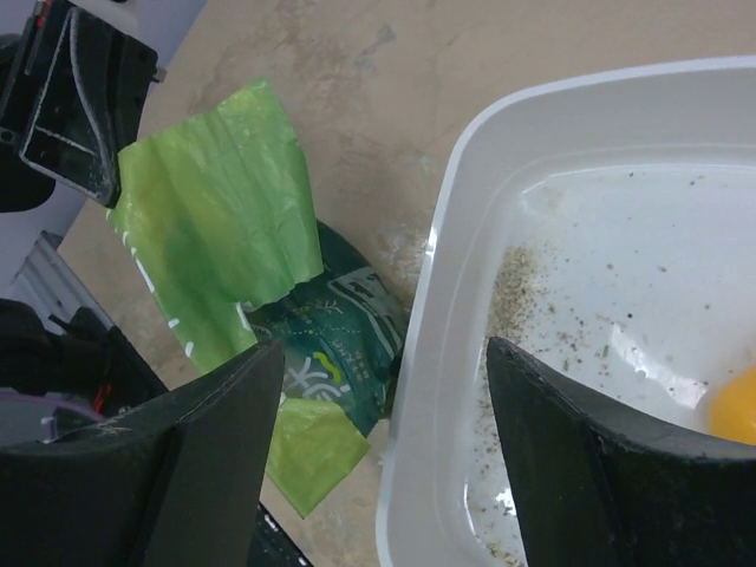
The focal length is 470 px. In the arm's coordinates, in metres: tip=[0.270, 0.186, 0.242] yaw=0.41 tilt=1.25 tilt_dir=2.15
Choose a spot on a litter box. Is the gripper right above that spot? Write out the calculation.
Litter box: at (597, 189)
Spot straight below the gripper: (525, 404)
Error right in the picture ≈ 0.070 m
Error up in the picture ≈ 0.156 m
Picture right, in the arm's axes = (cos(yaw), sin(yaw)) = (cos(0.41), sin(0.41)) = (0.917, 0.399)
Picture up, in the arm's axes = (-sin(yaw), cos(yaw)) = (-0.399, 0.917)
Move = error right * picture right + error up * picture up = 0.070 * (0.917, 0.399) + 0.156 * (-0.399, 0.917) = (0.002, 0.171) m
Target = tip + move = (0.270, 0.186) + (0.002, 0.171) = (0.272, 0.357) m
Length of the move = sqrt(0.002^2 + 0.171^2) = 0.171 m
Lined up (within 0.02 m)? 0.171 >= 0.02, so no
